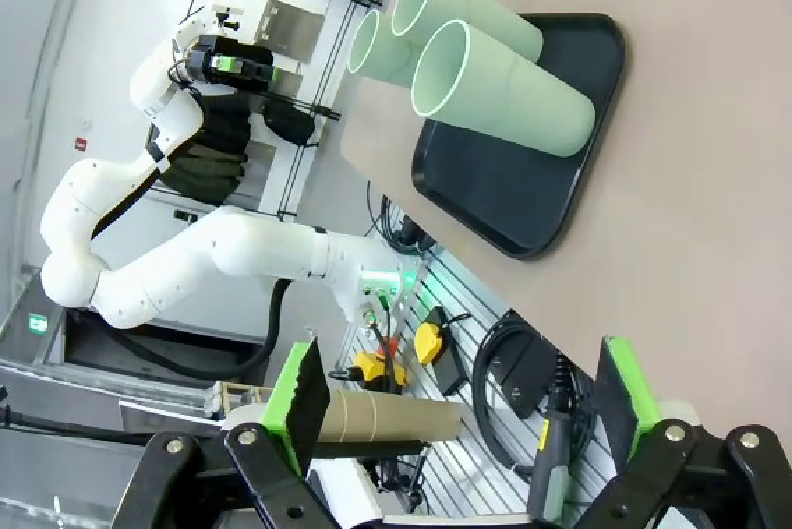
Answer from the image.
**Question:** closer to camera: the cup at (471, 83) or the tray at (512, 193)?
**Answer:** Going with the cup.

